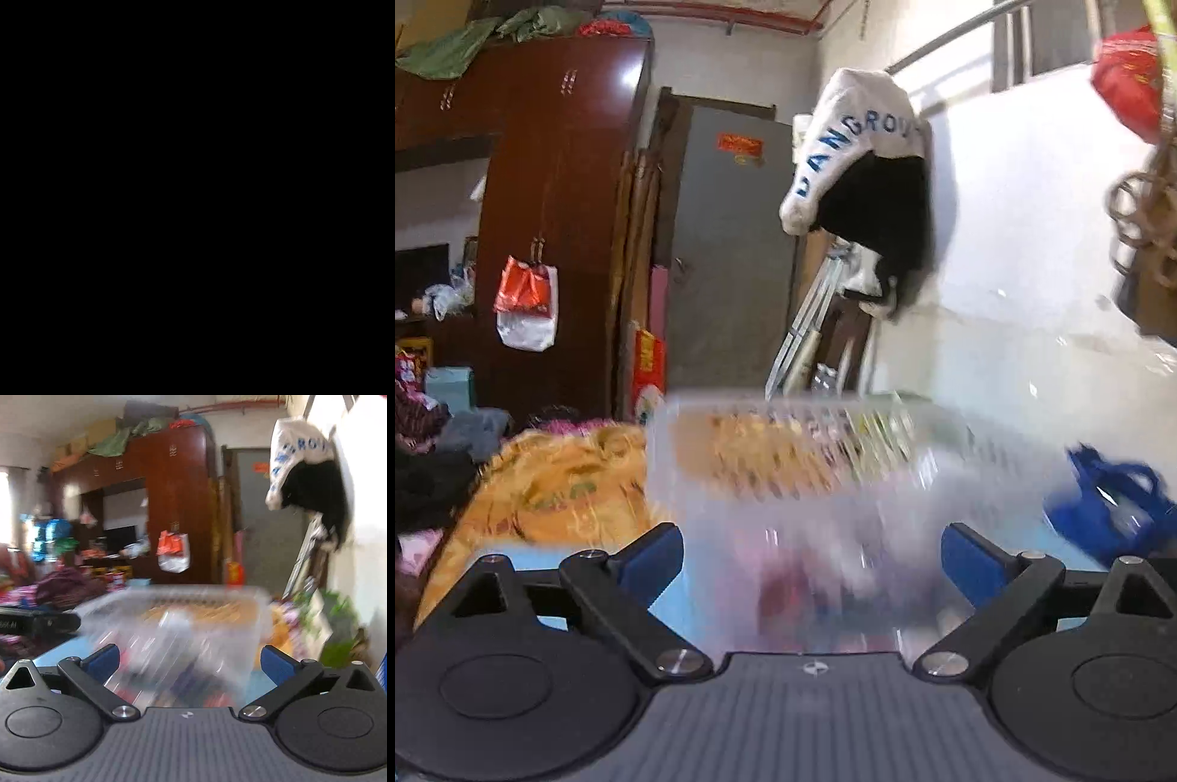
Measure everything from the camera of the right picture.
Which lies at a shorter distance from the camera: point [649, 194] or the blue bag at [1112, 499]?
the blue bag at [1112, 499]
What's the range from the camera to point [554, 593]?
8.1 cm
Depth to point [1021, 352], please.
95.2 cm
What distance separates point [473, 213] from the camera?
215.3 cm
